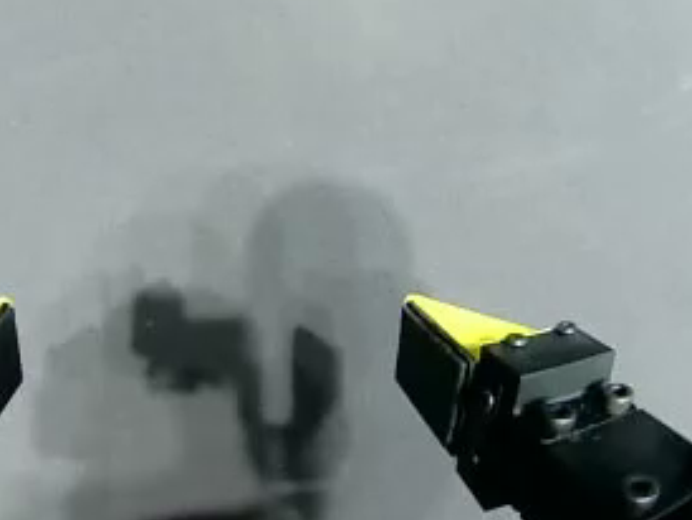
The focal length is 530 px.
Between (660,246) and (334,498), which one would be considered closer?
(334,498)

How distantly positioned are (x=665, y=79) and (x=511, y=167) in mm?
142

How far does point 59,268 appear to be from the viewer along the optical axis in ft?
0.708

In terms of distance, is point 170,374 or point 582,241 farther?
point 582,241

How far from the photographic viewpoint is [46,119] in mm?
219

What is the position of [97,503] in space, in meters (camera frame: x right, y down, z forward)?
(-0.102, 0.120, 0.211)

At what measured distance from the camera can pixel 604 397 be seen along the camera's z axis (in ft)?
0.261

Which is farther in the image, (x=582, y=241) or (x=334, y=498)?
(x=582, y=241)

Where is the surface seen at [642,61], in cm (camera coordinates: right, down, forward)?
(19.6, -10.5, 28.7)

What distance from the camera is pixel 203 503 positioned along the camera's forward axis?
22.1cm

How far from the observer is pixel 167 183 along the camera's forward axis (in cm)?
22.8

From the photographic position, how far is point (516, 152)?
0.859ft

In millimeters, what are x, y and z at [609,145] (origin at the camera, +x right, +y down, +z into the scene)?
(153, -53, 274)

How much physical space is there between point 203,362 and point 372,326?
2.96 inches

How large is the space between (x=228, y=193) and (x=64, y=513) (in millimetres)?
173

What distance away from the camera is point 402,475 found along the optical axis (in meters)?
0.239

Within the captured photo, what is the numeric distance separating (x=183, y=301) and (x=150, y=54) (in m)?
0.120

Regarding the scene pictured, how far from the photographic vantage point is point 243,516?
0.734 ft

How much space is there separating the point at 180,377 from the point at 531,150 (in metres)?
0.201

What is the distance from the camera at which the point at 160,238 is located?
8.90 inches

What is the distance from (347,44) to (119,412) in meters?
0.205
